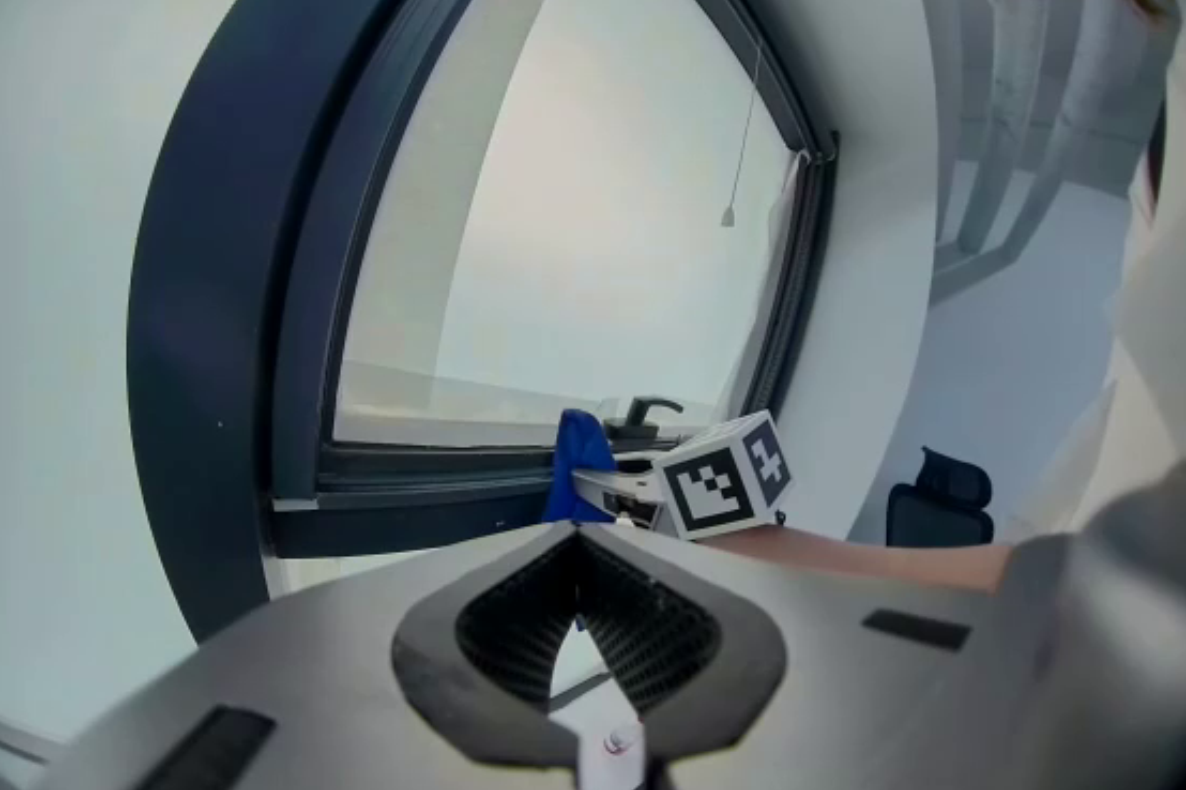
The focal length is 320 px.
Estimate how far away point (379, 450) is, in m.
0.234
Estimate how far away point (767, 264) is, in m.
0.656
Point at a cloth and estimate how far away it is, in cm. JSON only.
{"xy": [581, 463], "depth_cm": 32.2}
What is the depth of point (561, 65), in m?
0.279
